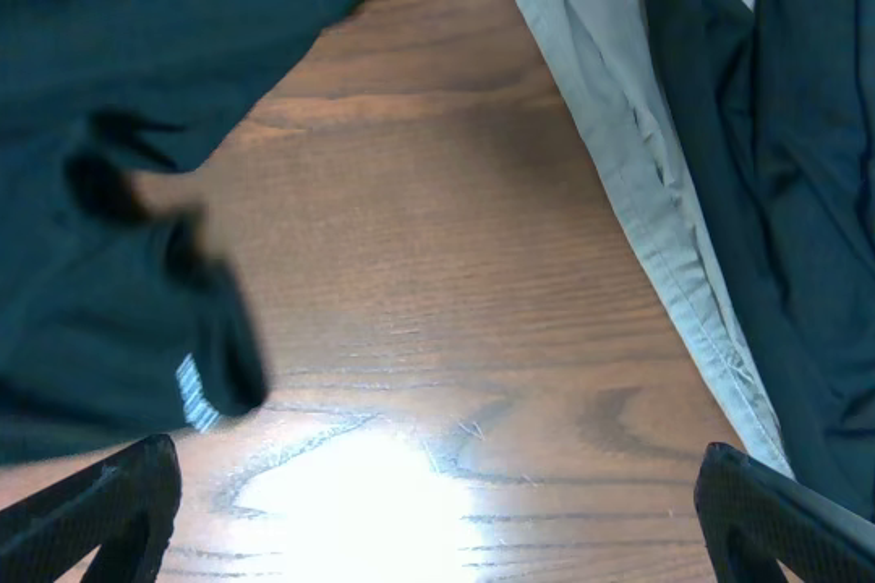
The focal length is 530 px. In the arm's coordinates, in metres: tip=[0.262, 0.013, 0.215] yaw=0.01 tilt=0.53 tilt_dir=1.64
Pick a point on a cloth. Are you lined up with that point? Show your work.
Cloth: at (589, 31)
Spot straight below the gripper: (452, 385)
Offset right in the image ≈ 0.083 m
Offset up in the image ≈ 0.215 m
Image right, in the arm's axes = (cos(yaw), sin(yaw)) = (cos(0.01), sin(0.01)) = (1.000, 0.010)
Image up, in the arm's axes = (-sin(yaw), cos(yaw)) = (-0.010, 1.000)
Move = offset right * image right + offset up * image up = 0.083 * (1.000, 0.010) + 0.215 * (-0.010, 1.000) = (0.081, 0.216) m
Goal = tip + move = (0.262, 0.013) + (0.081, 0.216) = (0.343, 0.229) m
Length of the move = sqrt(0.081^2 + 0.216^2) = 0.231 m
Lined up (within 0.02 m)? 0.231 >= 0.02, so no
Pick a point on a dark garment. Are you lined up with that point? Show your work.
Dark garment: at (778, 75)
Spot straight below the gripper: (452, 385)
Offset right in the image ≈ 0.189 m
Offset up in the image ≈ 0.181 m
Image right, in the arm's axes = (cos(yaw), sin(yaw)) = (cos(0.01), sin(0.01)) = (1.000, 0.010)
Image up, in the arm's axes = (-sin(yaw), cos(yaw)) = (-0.010, 1.000)
Move = offset right * image right + offset up * image up = 0.189 * (1.000, 0.010) + 0.181 * (-0.010, 1.000) = (0.187, 0.183) m
Goal = tip + move = (0.262, 0.013) + (0.187, 0.183) = (0.449, 0.196) m
Length of the move = sqrt(0.187^2 + 0.183^2) = 0.262 m
Lined up (within 0.02 m)? 0.262 >= 0.02, so no
